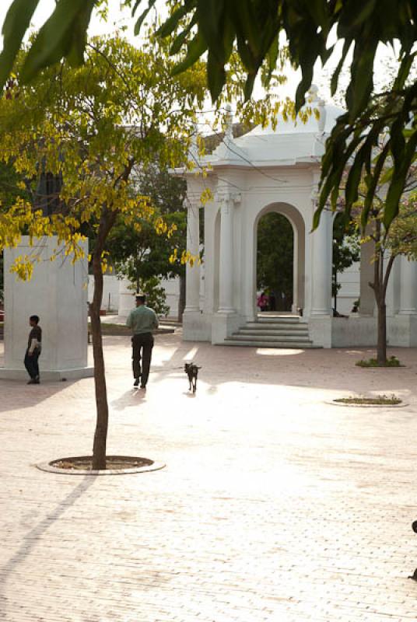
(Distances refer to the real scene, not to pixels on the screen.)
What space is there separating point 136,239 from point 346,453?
3404 centimetres

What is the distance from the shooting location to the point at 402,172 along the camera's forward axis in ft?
11.6

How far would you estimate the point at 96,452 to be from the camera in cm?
1088

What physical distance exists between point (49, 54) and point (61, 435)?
38.4ft

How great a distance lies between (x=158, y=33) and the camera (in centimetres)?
277

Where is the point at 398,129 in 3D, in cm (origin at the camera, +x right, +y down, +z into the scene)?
(61, -58, 360)

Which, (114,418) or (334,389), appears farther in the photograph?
(334,389)

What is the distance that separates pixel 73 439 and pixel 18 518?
485 centimetres

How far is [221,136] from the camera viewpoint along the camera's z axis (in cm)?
1216

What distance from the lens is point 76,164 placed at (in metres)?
11.2

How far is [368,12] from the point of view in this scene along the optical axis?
2.38m

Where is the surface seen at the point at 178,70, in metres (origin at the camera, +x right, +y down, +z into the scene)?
(-0.07, -0.58, 2.71)

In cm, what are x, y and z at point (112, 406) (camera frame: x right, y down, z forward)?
(-148, 147, 1727)

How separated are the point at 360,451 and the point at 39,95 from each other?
16.8 feet

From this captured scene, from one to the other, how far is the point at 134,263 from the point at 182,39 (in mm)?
43665

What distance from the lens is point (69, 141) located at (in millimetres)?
11320

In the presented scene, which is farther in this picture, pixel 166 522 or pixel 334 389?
pixel 334 389

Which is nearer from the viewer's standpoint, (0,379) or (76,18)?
(76,18)

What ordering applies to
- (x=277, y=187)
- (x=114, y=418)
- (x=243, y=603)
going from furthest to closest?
(x=277, y=187)
(x=114, y=418)
(x=243, y=603)

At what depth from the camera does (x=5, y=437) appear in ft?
43.4

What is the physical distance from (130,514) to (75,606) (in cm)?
260

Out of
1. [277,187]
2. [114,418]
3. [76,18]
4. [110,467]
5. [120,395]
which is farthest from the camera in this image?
[277,187]

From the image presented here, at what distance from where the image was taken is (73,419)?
15.4 meters
